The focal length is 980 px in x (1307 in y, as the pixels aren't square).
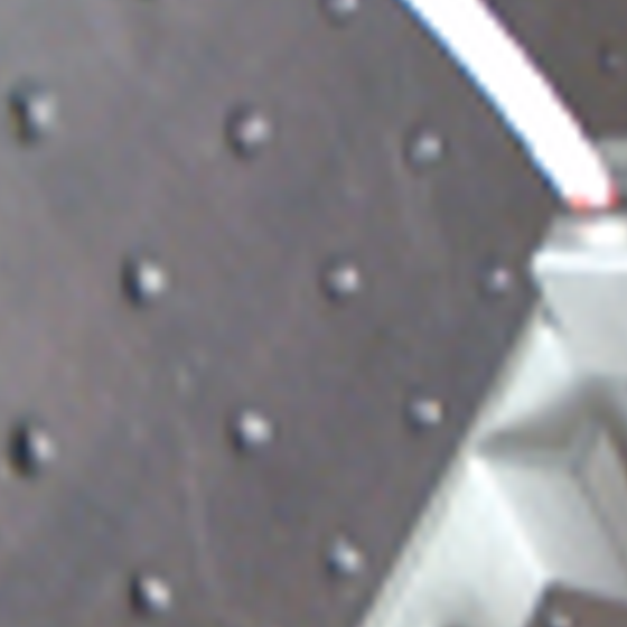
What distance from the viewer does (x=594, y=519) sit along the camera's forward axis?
152 mm

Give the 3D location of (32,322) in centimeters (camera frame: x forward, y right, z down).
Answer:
(12.8, -3.8, 0.1)

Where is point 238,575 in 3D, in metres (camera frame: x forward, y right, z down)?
(0.146, -0.011, 0.030)

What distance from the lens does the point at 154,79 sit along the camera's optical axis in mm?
137

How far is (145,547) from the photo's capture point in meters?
0.14

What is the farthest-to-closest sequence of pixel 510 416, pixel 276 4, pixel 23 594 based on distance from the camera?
pixel 510 416, pixel 276 4, pixel 23 594

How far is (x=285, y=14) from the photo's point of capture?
0.15 m

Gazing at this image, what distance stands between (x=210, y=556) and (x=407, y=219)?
53mm

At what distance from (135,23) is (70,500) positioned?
0.166 feet

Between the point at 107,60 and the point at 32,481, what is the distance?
0.04 meters

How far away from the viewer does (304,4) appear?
0.15 meters

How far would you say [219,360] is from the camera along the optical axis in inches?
5.66

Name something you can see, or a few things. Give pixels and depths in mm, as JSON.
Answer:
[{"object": "clip", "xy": [538, 510], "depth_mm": 163}]

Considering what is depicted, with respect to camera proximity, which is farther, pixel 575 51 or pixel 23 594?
pixel 575 51

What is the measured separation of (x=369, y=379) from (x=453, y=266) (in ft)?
0.07

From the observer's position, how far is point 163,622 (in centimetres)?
13.9

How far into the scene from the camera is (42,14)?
0.419 ft

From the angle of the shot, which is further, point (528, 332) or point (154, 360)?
point (528, 332)
